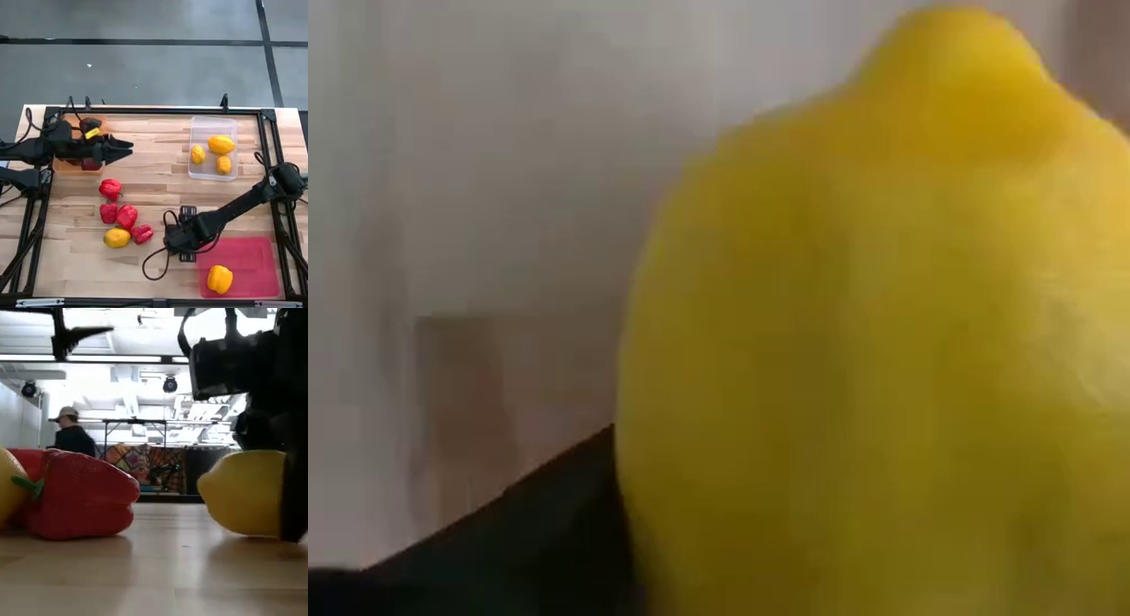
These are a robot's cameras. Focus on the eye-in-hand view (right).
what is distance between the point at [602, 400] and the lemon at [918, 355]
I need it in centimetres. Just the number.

7.1

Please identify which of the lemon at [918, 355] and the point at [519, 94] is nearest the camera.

lemon at [918, 355]

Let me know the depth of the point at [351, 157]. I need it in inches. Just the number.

4.7

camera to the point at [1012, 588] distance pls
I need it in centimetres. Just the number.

6.2

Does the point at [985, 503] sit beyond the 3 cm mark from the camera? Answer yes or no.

Yes.

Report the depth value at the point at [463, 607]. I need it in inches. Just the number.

2.2

